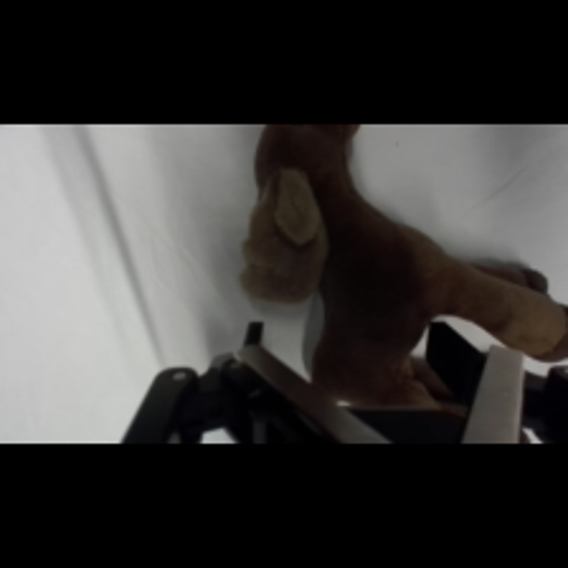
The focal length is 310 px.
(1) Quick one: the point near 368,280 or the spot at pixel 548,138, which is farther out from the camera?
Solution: The spot at pixel 548,138, it's more distant.
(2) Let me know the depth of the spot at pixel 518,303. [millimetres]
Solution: I'd estimate 136 mm.
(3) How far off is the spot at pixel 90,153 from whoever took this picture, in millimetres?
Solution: The spot at pixel 90,153 sits about 170 mm away.
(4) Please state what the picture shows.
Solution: The picture shows a robotic or hand-held gripper positioned at a brown stuffed animal on a white surface.
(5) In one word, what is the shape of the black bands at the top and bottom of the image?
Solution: Rectangular
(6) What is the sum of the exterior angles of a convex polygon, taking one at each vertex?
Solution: The exterior angles of a convex polygon sum to 360 degrees.
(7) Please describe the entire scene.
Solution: A brown plush toy with lighter tan parts lies on a white surface. The dark jaws of a gripper, with pale metallic strips, reach into view from the bottom. The image is dim and somewhat blurry, with black bands above and below.
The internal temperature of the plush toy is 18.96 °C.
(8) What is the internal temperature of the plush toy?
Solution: 18.96 °C
